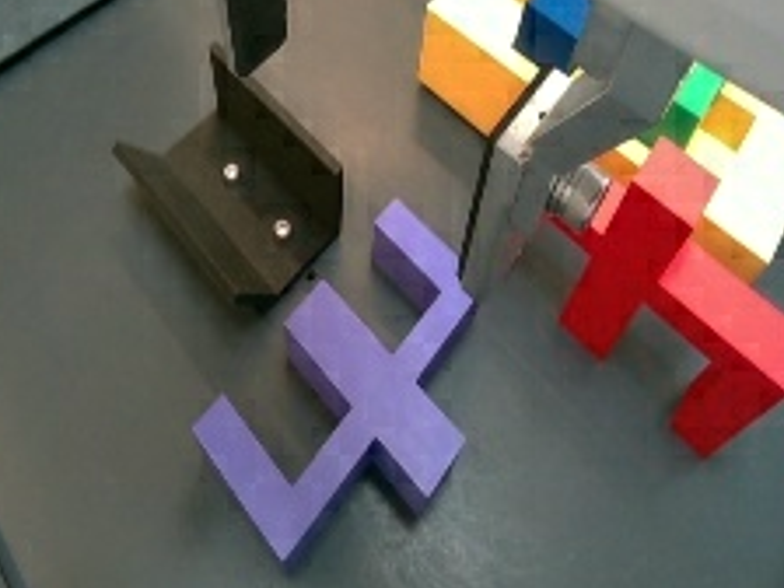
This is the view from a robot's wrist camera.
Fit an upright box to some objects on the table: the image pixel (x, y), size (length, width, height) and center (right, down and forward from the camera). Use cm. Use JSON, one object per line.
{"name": "purple puzzle block", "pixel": [386, 418], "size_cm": [15.4, 9.9, 3.0], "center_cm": [-1.2, 3.7, 29.8]}
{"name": "black metal bracket", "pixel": [250, 194], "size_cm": [11.9, 8.8, 4.6], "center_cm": [-10.2, -5.5, 33.3]}

